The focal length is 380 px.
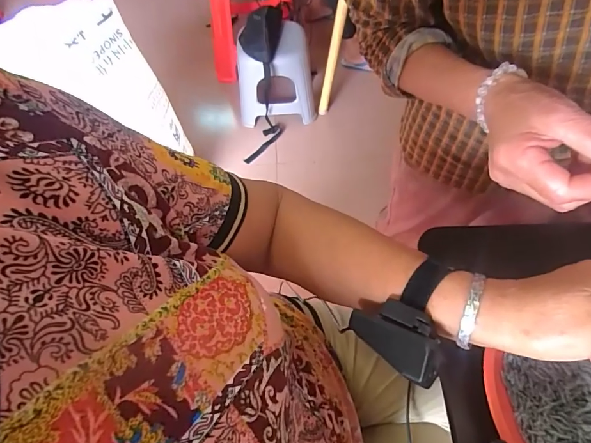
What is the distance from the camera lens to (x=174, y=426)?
0.662 feet

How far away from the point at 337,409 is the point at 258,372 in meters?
0.195

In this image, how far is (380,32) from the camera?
0.399 m

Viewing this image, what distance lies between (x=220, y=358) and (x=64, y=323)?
0.088m

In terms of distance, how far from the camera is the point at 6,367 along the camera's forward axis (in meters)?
0.159

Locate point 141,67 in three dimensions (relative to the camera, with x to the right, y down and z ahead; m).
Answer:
(-0.378, -0.382, 0.924)

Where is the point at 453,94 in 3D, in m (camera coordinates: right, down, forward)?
(0.148, -0.119, 0.337)

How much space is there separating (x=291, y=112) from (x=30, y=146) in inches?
54.29

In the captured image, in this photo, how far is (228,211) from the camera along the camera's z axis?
296 millimetres

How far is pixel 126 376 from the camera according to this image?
0.194m

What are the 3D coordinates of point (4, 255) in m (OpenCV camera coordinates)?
(-0.124, 0.014, 0.167)

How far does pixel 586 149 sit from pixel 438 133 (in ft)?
0.954

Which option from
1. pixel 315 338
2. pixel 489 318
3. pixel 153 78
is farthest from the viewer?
pixel 153 78

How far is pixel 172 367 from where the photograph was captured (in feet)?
0.688

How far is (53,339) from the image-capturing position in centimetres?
17.1

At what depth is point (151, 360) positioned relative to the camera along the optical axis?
0.202 m

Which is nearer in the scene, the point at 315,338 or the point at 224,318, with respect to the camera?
the point at 224,318

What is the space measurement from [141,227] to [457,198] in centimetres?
51.7

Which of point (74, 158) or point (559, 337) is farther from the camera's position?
point (559, 337)

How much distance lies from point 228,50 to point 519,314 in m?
1.703

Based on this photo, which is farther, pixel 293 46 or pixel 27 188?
pixel 293 46

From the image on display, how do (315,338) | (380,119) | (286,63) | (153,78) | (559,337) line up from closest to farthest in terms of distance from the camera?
(559,337)
(315,338)
(153,78)
(286,63)
(380,119)

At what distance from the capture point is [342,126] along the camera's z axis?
5.948 ft
